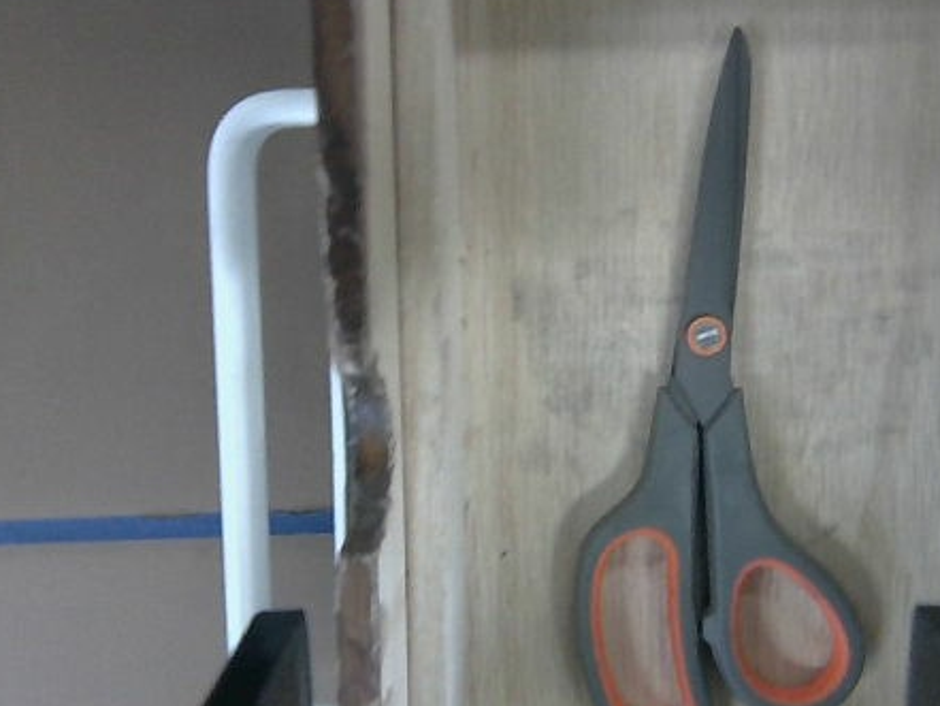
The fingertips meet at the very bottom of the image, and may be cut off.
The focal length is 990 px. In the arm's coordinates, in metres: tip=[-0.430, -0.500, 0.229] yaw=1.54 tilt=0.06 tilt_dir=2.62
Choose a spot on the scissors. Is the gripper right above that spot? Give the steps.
Scissors: at (687, 570)
Where the gripper would land: (561, 539)
Offset right in the image ≈ 0.033 m
Offset up in the image ≈ -0.007 m
Image right, in the arm's axes = (cos(yaw), sin(yaw)) = (cos(1.54), sin(1.54)) = (0.031, 1.000)
Image up, in the arm's axes = (-sin(yaw), cos(yaw)) = (-1.000, 0.031)
Move = offset right * image right + offset up * image up = 0.033 * (0.031, 1.000) + (-0.007) * (-1.000, 0.031) = (0.008, 0.033) m
Goal = tip + move = (-0.430, -0.500) + (0.008, 0.033) = (-0.422, -0.467) m
Length of the move = sqrt(0.008^2 + 0.033^2) = 0.034 m
Lined up (within 0.02 m)? 0.034 >= 0.02, so no
